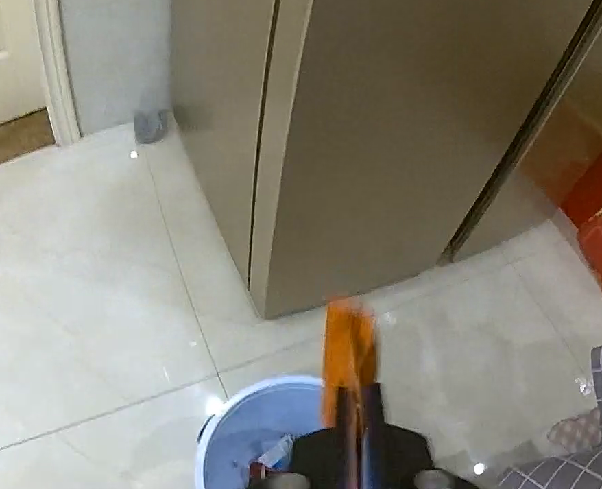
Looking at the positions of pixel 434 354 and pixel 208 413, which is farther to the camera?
pixel 434 354

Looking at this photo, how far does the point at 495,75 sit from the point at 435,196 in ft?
0.810

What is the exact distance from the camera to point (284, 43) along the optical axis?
1.289 feet

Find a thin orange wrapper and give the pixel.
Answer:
(345, 343)

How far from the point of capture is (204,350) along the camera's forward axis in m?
0.772

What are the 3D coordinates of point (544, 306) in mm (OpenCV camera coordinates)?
(620, 149, 945)

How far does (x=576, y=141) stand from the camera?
74.6 centimetres

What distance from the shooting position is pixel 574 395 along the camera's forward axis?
0.801 meters

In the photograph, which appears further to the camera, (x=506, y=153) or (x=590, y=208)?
(x=590, y=208)

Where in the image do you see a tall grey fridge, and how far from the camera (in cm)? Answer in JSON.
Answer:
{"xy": [417, 41], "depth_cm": 39.8}

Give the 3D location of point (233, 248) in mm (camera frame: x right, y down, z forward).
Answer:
(-133, 7, 827)

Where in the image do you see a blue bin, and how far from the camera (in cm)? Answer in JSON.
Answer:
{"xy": [246, 439], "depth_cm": 55.8}

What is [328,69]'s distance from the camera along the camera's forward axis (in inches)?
15.50

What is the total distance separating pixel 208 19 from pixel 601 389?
0.772 metres

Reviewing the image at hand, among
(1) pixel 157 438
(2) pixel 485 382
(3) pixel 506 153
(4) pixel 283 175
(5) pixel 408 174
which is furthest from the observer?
(2) pixel 485 382

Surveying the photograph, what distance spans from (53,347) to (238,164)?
51.8cm

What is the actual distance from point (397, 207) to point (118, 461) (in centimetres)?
64.4

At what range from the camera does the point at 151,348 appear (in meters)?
0.757

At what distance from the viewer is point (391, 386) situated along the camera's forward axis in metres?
0.772

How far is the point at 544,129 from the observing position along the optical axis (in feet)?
2.065
